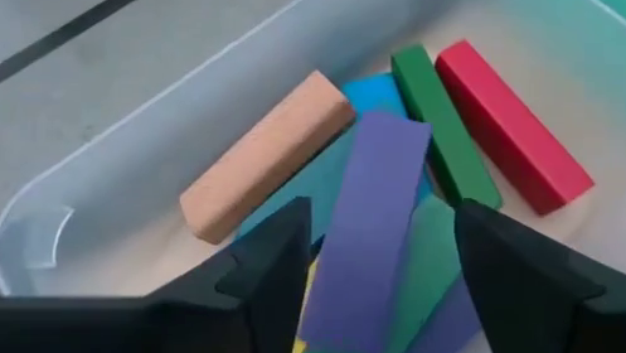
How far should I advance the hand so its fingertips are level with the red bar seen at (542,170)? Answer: approximately 4.0cm
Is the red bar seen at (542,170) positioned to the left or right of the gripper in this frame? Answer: right
